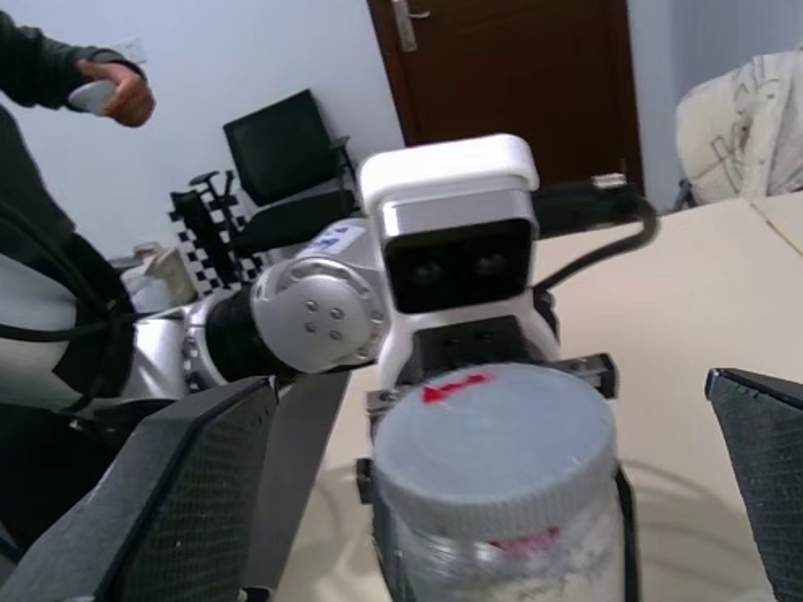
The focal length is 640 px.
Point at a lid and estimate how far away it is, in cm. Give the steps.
Location: (537, 460)
Edges: (375, 452), (616, 452)
Size in pixels = 616 − 375 = 241 px
True size ≈ 4.6 cm
Distance from the camera = focal length × true size ÷ size in pixels = 640 × 4.6 ÷ 241 = 12.2 cm
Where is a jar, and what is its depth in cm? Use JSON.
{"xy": [496, 455], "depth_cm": 11.7}
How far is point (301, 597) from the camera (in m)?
0.35
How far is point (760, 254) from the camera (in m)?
0.57
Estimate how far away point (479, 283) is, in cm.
19.1
